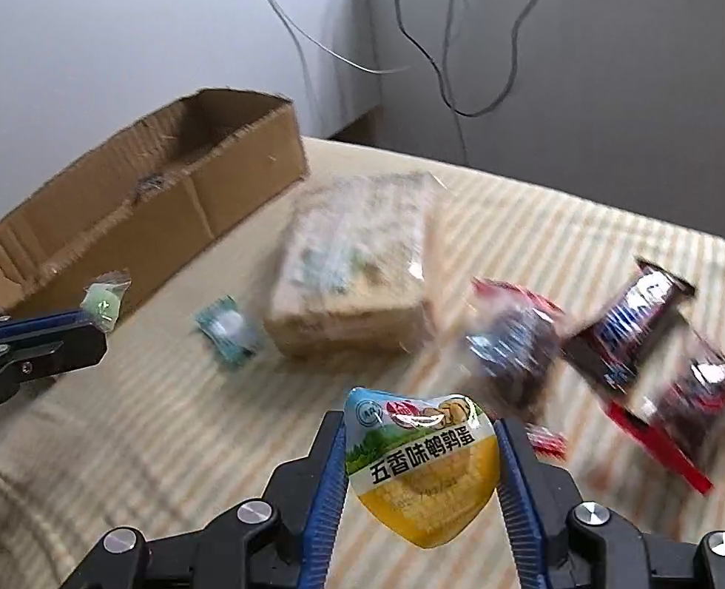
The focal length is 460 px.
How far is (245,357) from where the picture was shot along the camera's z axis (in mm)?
236

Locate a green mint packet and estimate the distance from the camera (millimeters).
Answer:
(226, 329), 249 millimeters

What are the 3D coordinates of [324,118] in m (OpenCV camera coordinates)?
(-0.064, -0.274, 0.676)

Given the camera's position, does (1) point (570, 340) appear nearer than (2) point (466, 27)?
Yes

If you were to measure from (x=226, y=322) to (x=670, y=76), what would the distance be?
1.825 ft

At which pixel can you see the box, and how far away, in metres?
[237,177], 0.303 metres

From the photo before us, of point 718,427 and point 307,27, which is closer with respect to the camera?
point 718,427

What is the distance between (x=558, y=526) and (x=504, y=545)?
0.096 m

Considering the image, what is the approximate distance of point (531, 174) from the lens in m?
0.655

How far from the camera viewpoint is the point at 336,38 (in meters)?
0.622

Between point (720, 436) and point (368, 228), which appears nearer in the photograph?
point (720, 436)

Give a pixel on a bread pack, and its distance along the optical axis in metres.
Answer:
[356, 274], 0.216 metres

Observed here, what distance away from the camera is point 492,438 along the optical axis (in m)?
0.105

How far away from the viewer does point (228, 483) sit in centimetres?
18.5

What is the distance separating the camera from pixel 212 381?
0.229 meters

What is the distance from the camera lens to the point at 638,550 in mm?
57

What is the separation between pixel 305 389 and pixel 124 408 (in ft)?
0.346

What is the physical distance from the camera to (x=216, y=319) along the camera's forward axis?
0.256 meters

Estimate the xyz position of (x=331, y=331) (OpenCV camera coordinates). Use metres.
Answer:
(-0.015, 0.017, 0.211)

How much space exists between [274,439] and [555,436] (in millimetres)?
124
